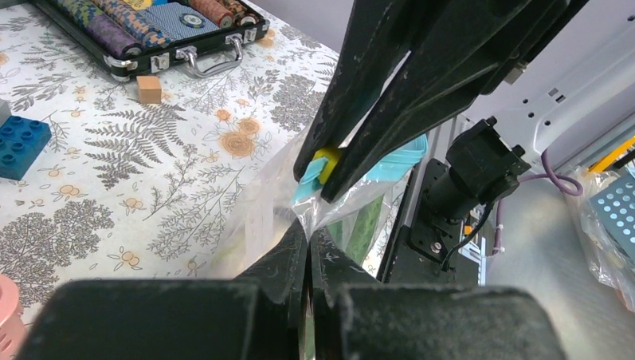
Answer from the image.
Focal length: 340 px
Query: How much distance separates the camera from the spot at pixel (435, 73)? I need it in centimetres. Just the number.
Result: 9.6
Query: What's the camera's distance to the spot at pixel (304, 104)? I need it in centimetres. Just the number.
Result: 56.3
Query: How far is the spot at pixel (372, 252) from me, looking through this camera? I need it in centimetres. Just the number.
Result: 42.2
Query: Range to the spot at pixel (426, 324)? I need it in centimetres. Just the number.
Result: 3.1
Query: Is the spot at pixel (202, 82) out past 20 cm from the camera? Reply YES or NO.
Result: YES.
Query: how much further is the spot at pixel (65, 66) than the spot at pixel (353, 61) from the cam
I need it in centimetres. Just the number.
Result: 32.7
